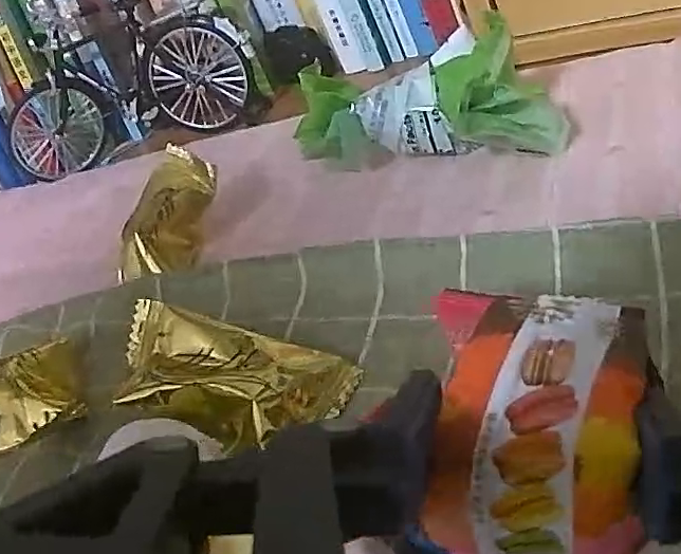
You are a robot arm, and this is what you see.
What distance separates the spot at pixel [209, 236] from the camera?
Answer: About 32.9 cm from the camera.
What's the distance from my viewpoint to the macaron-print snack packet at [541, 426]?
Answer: Looks like 12.3 cm.
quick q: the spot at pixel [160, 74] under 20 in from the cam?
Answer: Yes.
